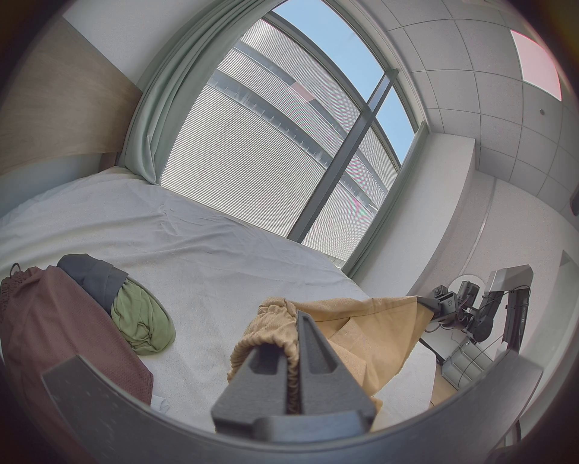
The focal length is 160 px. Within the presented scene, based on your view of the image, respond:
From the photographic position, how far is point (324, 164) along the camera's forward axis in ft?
4.84

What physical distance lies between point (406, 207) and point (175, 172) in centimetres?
254.4

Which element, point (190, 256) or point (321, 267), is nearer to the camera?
point (190, 256)

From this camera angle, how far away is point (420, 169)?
1.76 meters

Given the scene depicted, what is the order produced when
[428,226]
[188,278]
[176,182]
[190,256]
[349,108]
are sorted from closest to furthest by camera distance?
[188,278] < [190,256] < [176,182] < [349,108] < [428,226]

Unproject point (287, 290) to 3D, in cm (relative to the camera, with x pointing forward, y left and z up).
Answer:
(61.5, 0.6, -23.6)

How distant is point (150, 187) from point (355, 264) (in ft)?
7.37

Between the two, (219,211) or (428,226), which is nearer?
(219,211)

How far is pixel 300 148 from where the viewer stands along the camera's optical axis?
1.27 meters

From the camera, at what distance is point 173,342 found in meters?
0.21

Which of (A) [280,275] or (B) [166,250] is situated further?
(A) [280,275]

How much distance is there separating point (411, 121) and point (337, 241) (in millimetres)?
2230

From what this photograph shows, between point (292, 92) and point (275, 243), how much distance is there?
4.031 ft

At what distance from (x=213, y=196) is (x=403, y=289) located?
2.23 metres

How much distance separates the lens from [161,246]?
0.40m

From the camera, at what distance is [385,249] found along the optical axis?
6.160ft

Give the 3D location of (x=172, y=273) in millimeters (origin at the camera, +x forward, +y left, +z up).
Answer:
(348, 311, -108)

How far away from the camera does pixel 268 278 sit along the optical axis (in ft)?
2.04

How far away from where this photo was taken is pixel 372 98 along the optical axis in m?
1.33

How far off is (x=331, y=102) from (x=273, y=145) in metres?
0.76

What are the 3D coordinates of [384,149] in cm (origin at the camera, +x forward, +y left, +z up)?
(167.9, -123.8, 107.6)

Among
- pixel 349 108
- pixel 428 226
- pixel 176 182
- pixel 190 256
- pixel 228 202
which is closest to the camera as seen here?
pixel 190 256

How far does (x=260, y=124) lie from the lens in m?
1.02
